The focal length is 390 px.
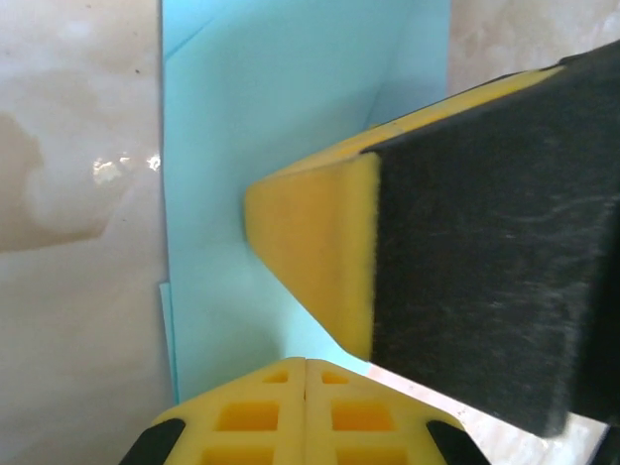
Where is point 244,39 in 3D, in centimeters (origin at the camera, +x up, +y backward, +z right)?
(4.3, -8.6, -1.4)

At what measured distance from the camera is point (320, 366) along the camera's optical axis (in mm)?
85

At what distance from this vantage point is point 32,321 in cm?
6.7

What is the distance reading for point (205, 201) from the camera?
84 mm

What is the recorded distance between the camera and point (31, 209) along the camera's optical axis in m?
0.066

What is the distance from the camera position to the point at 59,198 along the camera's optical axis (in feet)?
0.223

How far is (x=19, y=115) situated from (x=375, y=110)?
85 mm

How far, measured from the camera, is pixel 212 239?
0.086 metres

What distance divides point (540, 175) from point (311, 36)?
2.79 inches

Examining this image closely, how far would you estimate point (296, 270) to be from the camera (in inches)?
2.92

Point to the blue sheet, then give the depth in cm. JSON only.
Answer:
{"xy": [251, 94], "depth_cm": 8.8}

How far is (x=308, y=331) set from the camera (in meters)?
0.106

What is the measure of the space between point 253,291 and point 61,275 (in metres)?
0.041

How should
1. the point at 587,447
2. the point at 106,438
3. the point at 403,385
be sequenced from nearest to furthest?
1. the point at 106,438
2. the point at 403,385
3. the point at 587,447

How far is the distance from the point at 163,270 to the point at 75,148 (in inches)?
1.11

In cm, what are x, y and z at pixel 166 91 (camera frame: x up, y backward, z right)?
(2.8, -7.7, -2.9)

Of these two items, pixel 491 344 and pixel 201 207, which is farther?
pixel 201 207

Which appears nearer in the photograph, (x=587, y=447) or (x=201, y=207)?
(x=201, y=207)
